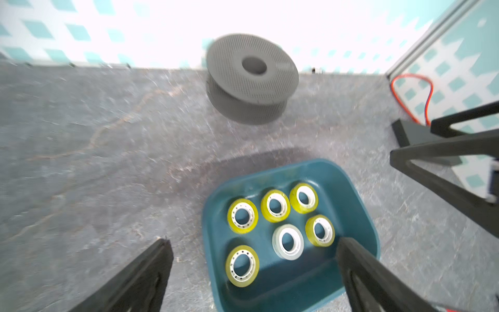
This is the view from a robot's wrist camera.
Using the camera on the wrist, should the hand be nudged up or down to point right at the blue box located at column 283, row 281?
Down

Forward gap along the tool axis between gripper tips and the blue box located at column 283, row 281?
Approx. 8.8 centimeters

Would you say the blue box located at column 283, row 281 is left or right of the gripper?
Right

